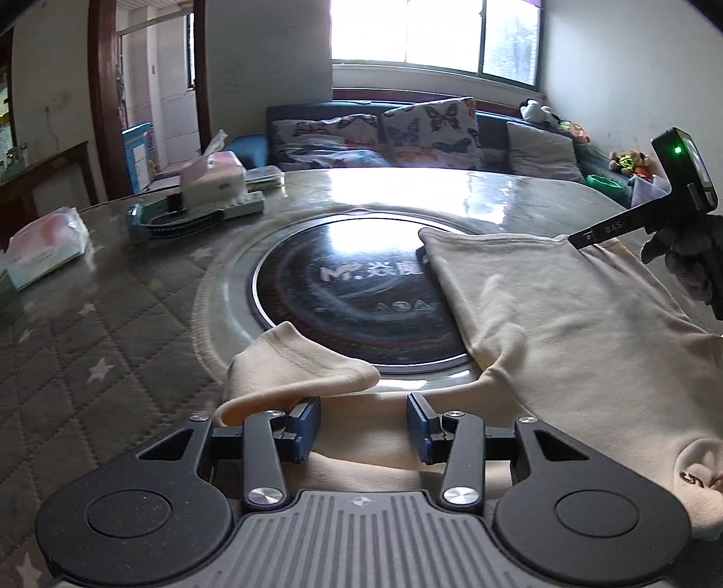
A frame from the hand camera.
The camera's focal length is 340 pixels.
1. Find the distance between the spot at pixel (612, 178) and the spot at pixel (235, 281).
(A) 8 feet (B) 5 feet
A
2. Depth to the spot at pixel (235, 281), please. Use feet. Roughly is fine.
1 foot.
3. Let me know the depth of the spot at pixel (460, 83).
(A) 5 feet (B) 17 feet (C) 11 feet (D) 7 feet
D
